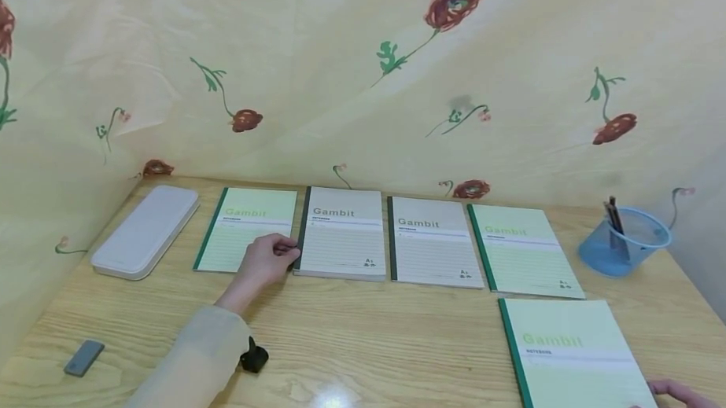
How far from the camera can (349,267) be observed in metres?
0.601

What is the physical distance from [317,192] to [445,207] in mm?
252

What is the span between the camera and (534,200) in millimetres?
773

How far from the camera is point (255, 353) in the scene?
47.4 centimetres

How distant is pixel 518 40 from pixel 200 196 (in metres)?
0.602

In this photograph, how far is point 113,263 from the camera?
562mm

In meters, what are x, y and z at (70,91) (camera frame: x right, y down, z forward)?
(-0.376, -0.160, 0.440)

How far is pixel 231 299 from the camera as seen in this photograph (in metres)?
0.455

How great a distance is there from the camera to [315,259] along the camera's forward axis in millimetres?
602

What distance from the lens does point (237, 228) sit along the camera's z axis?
651mm

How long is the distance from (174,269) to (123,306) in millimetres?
89

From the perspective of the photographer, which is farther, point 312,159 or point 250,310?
point 312,159

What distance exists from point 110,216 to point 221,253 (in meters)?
0.226

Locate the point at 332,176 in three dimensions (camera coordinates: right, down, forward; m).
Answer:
(-0.062, -0.061, 0.736)

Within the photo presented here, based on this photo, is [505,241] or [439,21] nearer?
[439,21]

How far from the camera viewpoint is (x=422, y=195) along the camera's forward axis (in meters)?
0.759

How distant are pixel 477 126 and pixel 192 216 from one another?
52.6 centimetres

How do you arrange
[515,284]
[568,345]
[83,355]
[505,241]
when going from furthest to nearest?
[505,241] → [515,284] → [568,345] → [83,355]

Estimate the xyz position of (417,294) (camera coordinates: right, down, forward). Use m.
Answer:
(0.083, 0.155, 0.593)

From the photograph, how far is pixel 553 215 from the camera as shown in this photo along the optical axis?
0.751m

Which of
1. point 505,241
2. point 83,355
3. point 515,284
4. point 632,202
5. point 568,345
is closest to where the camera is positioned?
point 83,355

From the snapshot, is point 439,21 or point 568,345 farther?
point 568,345

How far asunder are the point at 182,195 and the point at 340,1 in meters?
0.459
